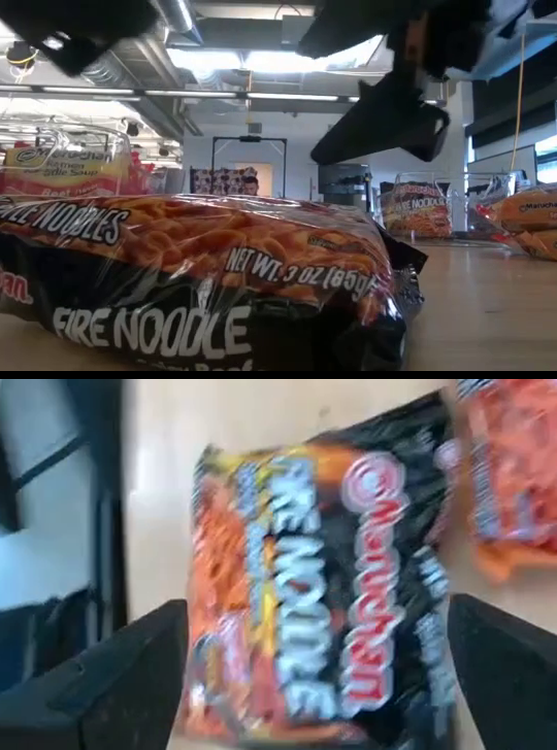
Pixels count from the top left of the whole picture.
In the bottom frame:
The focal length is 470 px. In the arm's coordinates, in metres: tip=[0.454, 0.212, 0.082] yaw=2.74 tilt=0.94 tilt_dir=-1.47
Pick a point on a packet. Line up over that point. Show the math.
Packet: pixel (323, 590)
Spot straight below the gripper: (389, 655)
Gap right in the image ≈ -0.020 m
Gap up in the image ≈ 0.023 m
Image right, in the arm's axes = (cos(yaw), sin(yaw)) = (cos(2.74), sin(2.74)) = (-0.920, 0.391)
Image up, in the arm's axes = (-sin(yaw), cos(yaw)) = (-0.391, -0.920)
Move = gap right × image right + gap up × image up = -0.020 × (-0.920, 0.391) + 0.023 × (-0.391, -0.920) = (0.009, -0.029) m
New position = tip + move = (0.454, 0.212) + (0.009, -0.029) = (0.463, 0.183) m
Distance to move = √(0.009² + (-0.029)²) = 0.030 m
Lined up to begin with (within 0.02 m)? 0.030 ≥ 0.02, so no
